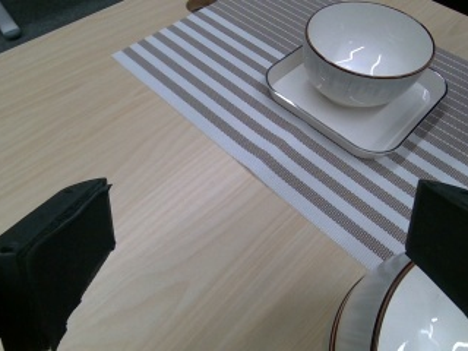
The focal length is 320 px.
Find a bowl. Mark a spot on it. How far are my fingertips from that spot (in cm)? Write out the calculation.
Where the fingertips would meet: pixel (257, 196), depth ≈ 11.4 cm
Bowl: pixel (369, 47), depth ≈ 31.6 cm
Ahead = object depth - fingertip depth = 31.6 - 11.4 = 20.2 cm
Right of the fingertips ≈ 12.9 cm
Down from the fingertips ≈ -13.6 cm
Straight-line distance = √(ahead² + right² + down²) = √(20.2² + 12.9² + (-13.6)²) = 27.6 cm
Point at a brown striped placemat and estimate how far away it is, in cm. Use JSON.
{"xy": [204, 60], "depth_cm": 37.4}
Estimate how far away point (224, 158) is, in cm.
29.9
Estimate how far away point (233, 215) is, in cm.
26.8
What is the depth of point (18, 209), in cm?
26.8
